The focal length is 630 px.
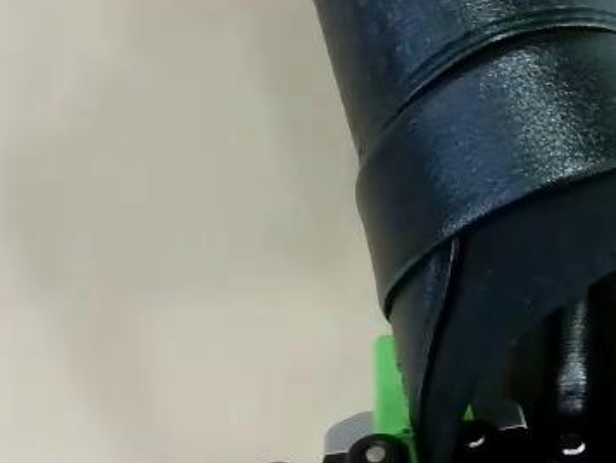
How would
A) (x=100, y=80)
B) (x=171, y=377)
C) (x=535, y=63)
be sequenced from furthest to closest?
(x=171, y=377) → (x=100, y=80) → (x=535, y=63)

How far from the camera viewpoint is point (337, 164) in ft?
1.22

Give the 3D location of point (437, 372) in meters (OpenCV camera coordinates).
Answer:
(0.020, 0.022, 0.095)

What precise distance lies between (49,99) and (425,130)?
30.6cm

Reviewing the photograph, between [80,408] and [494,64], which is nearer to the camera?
[494,64]

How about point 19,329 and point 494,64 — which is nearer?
point 494,64

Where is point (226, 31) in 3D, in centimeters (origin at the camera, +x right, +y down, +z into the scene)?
(-4.5, -11.0, 33.3)

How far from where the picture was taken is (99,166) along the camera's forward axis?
14.32 inches

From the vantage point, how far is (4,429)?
45.6 cm

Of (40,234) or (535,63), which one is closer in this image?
(535,63)

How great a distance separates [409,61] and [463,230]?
3.1 centimetres

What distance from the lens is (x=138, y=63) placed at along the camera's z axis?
338mm

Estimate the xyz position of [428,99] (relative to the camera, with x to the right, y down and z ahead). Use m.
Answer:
(0.019, -0.021, 0.098)

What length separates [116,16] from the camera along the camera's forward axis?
32.5 centimetres

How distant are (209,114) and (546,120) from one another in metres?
0.29

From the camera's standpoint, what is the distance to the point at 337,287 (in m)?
0.41

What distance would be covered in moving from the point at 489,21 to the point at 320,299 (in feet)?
1.08

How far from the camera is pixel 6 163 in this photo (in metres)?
0.36

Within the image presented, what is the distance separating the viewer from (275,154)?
1.201ft

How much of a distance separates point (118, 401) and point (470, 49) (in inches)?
16.49

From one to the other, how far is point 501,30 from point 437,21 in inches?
0.43

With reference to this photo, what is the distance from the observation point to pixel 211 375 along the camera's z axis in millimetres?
436

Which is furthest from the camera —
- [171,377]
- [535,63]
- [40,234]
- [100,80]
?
[171,377]
